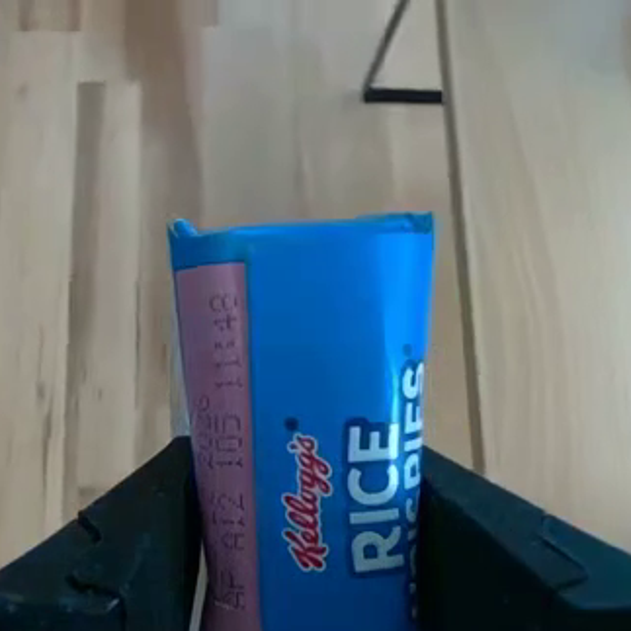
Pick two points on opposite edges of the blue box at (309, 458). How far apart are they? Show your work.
True size ≈ 3.0 cm
Edges: (194, 458), (420, 458)
Apparent size = 420 − 194 = 226 px
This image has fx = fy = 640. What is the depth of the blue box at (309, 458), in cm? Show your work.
Depth = focal length × true size / apparent size = 640 × 3.0 / 226 = 8.5 cm
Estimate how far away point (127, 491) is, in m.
0.083
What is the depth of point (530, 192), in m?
0.290
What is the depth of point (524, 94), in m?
0.299
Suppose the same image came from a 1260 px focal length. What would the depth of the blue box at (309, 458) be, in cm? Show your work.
Depth = focal length × true size / apparent size = 1260 × 3.0 / 226 = 16.7 cm
